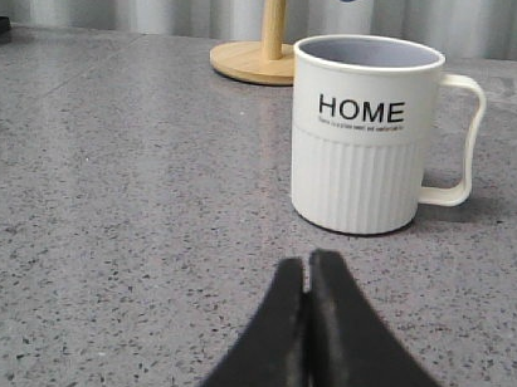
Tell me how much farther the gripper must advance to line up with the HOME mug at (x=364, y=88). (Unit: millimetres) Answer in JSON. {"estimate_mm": 186}
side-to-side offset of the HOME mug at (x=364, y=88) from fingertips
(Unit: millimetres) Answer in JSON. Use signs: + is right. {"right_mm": 26}
